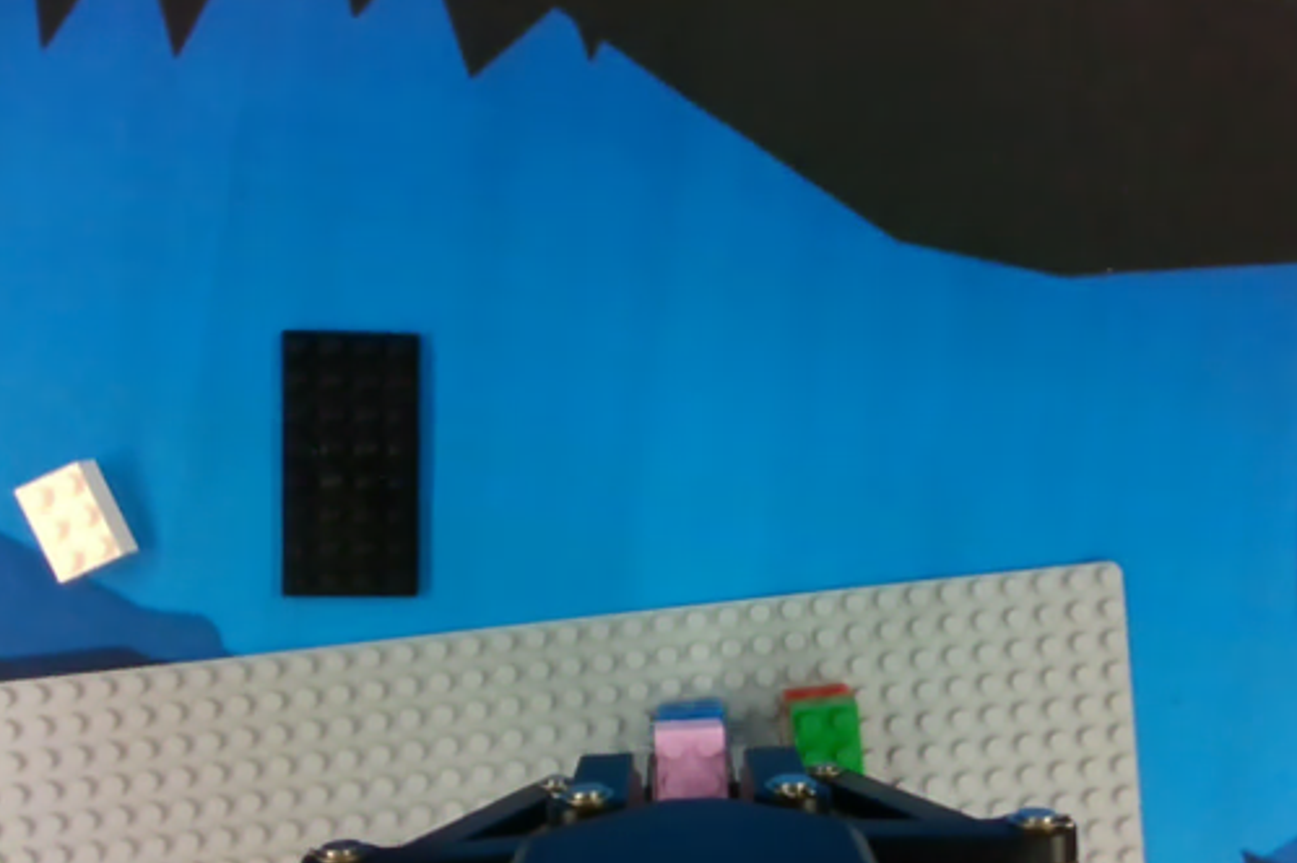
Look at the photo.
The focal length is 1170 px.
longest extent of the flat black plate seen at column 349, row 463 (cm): 6.5
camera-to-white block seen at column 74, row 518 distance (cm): 28.2
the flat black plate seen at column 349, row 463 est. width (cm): 3.3
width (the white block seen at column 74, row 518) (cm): 2.0
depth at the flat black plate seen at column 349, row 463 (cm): 28.8
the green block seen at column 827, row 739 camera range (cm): 28.6
